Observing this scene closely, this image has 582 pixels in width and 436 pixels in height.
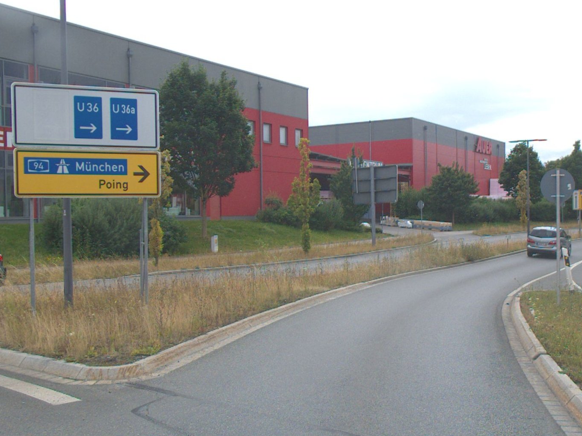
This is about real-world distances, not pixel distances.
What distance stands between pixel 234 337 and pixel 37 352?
2838 mm

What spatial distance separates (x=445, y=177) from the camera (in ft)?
230

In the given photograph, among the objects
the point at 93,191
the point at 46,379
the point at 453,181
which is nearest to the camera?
the point at 46,379

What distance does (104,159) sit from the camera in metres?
10.7

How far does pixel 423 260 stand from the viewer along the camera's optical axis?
28502mm

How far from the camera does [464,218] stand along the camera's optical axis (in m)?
73.9

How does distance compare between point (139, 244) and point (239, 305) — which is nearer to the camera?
point (239, 305)

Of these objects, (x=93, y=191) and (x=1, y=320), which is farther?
(x=93, y=191)

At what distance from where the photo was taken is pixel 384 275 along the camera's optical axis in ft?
76.2

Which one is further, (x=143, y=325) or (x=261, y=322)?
(x=261, y=322)

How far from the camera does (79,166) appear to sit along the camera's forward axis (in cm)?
1061

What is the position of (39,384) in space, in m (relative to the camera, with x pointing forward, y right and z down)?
(7.19, -2.56, 1.62)

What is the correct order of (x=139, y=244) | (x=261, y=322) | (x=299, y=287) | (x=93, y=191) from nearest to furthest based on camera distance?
(x=93, y=191) → (x=261, y=322) → (x=299, y=287) → (x=139, y=244)

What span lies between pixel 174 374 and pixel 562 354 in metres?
4.52

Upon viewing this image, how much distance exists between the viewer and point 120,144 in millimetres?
10806

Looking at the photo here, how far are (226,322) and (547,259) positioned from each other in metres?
27.8

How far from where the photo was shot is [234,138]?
38.8m

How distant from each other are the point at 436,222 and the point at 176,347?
59.2m

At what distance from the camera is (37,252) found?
2982 cm

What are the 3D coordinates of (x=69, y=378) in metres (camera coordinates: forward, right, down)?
(7.34, -2.30, 1.59)

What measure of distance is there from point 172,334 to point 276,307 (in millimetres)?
4319

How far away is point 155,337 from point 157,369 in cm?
113

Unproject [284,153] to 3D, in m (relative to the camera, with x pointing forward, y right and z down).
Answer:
(57.65, -0.50, -5.12)
